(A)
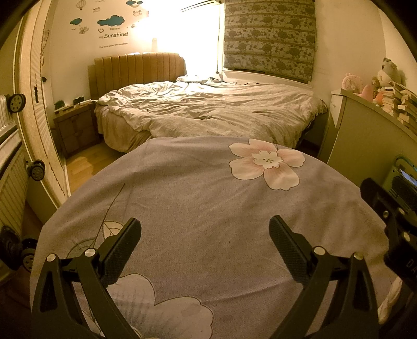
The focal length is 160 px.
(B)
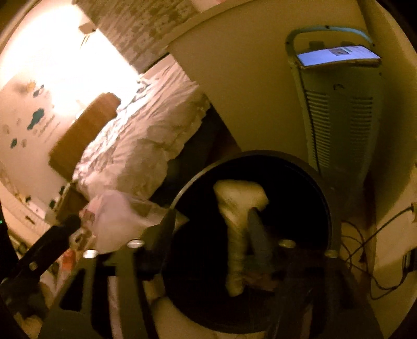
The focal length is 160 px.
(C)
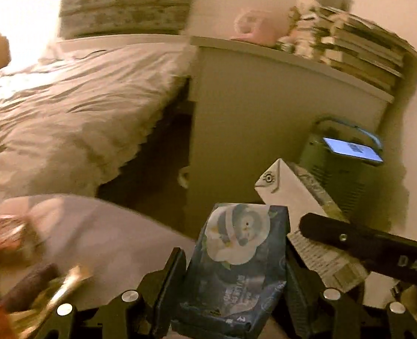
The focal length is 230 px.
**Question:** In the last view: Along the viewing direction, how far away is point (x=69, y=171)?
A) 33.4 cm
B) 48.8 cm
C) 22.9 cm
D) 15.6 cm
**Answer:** B)

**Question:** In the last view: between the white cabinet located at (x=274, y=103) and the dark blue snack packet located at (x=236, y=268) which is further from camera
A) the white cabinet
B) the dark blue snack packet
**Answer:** A)

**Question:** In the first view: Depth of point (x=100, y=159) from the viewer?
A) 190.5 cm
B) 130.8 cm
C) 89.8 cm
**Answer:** B)

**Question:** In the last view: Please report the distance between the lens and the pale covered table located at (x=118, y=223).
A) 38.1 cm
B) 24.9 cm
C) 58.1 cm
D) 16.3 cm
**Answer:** B)

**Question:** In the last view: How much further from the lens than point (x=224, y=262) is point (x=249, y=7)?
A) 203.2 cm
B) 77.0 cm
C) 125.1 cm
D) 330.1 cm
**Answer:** C)

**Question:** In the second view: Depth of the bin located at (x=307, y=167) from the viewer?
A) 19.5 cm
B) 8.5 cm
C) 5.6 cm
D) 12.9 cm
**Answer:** A)

